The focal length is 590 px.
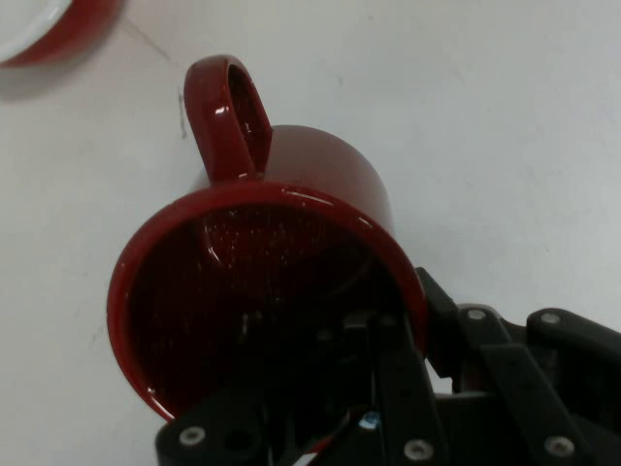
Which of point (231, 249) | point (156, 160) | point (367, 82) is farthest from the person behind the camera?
point (156, 160)

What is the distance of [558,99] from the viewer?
0.918 ft

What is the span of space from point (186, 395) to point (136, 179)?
0.600 ft

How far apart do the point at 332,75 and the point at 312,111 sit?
0.021 meters

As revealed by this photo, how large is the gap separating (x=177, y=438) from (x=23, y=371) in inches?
11.45

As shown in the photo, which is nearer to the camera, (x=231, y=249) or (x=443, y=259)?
(x=231, y=249)

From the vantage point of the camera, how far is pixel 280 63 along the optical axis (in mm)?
316

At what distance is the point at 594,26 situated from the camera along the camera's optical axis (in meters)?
0.276

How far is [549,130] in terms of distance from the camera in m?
0.281

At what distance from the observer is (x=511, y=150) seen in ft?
0.936

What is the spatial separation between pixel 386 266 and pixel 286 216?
0.067m

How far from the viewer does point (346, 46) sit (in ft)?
1.008

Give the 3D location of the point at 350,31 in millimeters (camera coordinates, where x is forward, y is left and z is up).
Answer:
(307, -21, 105)

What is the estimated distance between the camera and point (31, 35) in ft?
0.904

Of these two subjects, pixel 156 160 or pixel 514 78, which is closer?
pixel 514 78

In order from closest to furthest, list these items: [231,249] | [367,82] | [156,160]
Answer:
1. [231,249]
2. [367,82]
3. [156,160]

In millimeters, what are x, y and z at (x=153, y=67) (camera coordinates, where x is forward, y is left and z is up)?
(336, 89, 94)

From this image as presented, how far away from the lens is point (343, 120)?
1.006ft

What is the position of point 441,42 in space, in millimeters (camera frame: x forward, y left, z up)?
(294, -65, 95)

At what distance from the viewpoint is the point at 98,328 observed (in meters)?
0.344

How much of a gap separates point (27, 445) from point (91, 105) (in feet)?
0.681

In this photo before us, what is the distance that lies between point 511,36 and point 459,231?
3.82 inches
